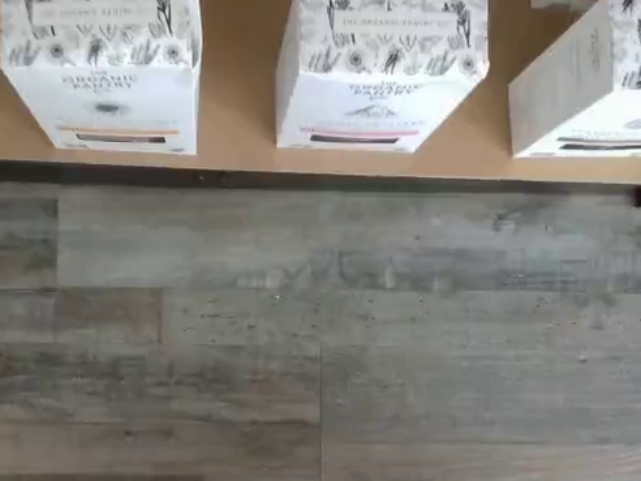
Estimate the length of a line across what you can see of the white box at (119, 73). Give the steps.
Actual span ≈ 12.2 cm
Opposite edges: (5, 73), (199, 73)
Span in pixels = 199 - 5 = 194 px
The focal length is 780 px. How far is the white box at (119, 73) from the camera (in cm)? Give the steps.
Depth = focal length × actual span / span in pixels = 780 × 12.2 / 194 = 49.1 cm
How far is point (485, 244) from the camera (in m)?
0.748
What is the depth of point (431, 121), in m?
0.589
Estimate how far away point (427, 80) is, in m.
0.506
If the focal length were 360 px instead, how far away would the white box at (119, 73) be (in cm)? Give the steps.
Depth = focal length × actual span / span in pixels = 360 × 12.2 / 194 = 22.6 cm
